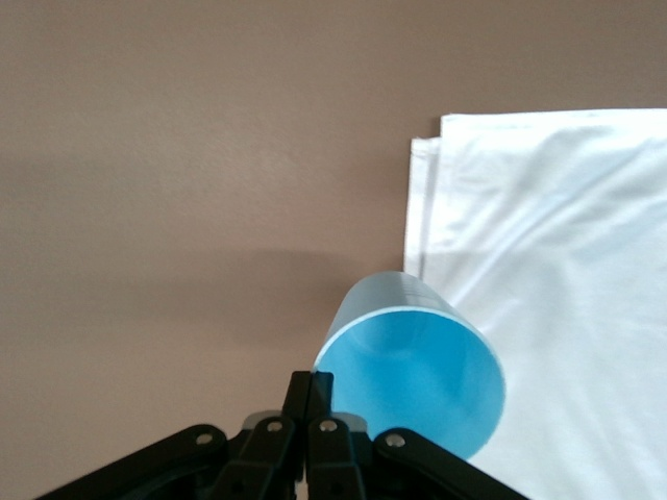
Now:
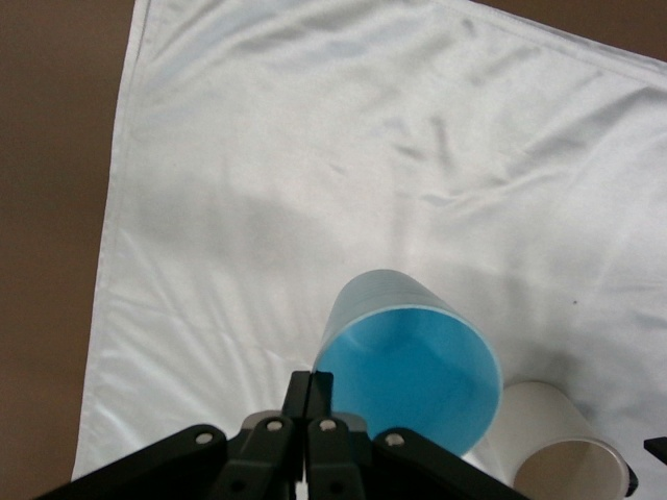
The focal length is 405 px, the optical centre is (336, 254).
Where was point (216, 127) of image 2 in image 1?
[525, 333]
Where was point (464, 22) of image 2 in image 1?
out of view
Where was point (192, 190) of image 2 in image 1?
[507, 405]
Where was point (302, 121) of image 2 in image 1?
[627, 298]
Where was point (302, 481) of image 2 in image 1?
moved
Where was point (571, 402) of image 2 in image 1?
out of view
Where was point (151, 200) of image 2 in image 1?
hidden
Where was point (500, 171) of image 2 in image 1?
out of view
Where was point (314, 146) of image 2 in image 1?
[646, 320]
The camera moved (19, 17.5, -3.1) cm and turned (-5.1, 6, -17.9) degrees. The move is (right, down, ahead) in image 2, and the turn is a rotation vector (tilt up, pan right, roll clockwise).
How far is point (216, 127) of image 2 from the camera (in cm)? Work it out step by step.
In image 1: (525, 333)
Lens distortion: small
Without the rotation = (525, 333) rotated by (5.1, -6, 17.9) degrees = (448, 339)
Parallax in x = 448 - 216 = 232 px
Pixels from centre = 448 - 336 = 112 px
Depth = (focal length * move right - pixels from centre * move ahead) / parallax = (405 * 19 - 112 * (-3.1)) / 232 = (7695 - (-347.2)) / 232 = 8042.2 / 232 = 34.7 cm
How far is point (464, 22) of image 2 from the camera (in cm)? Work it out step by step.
In image 1: out of view, so can't triangulate
Depth: about 31.3 cm
